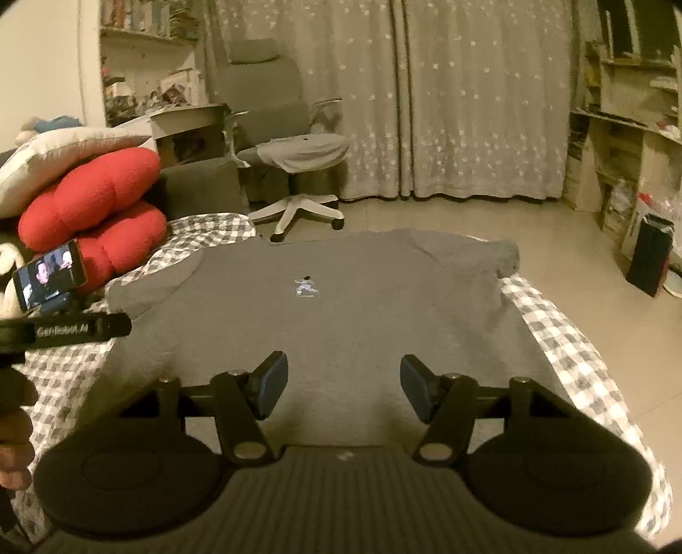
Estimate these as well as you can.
Please tell me the depth of point [151, 78] as seen from the camera. Report lengths in centimetres.
=> 133.7 cm
Tell me the distance from the camera to point [267, 181]. Report lengths in centimetres.
=> 180.8 cm
In the actual world, point [151, 78] is how far from point [144, 377] (centimetres)?
=> 193.6 cm
